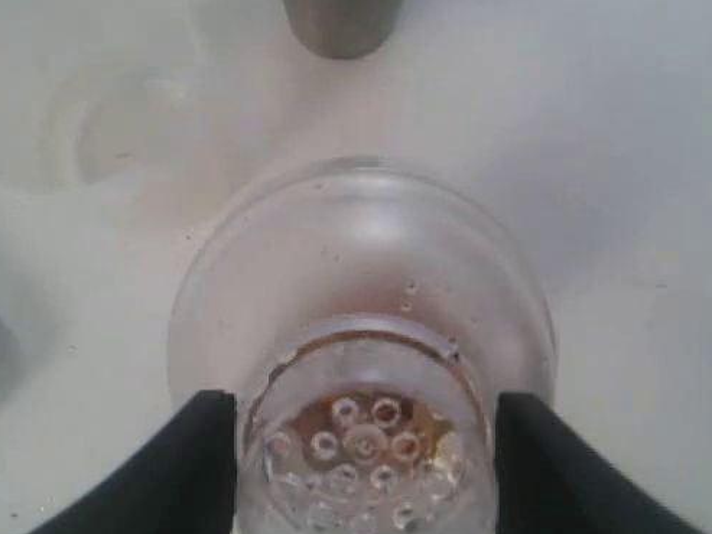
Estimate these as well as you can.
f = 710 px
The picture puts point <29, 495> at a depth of 0.36 metres.
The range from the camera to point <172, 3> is 0.38 metres.
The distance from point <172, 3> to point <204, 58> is 0.04 metres.
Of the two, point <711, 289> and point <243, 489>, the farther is point <711, 289>.
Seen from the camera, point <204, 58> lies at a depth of 0.38 metres.
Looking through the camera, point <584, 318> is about 0.37 metres away.
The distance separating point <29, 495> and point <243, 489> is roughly 0.29 metres.
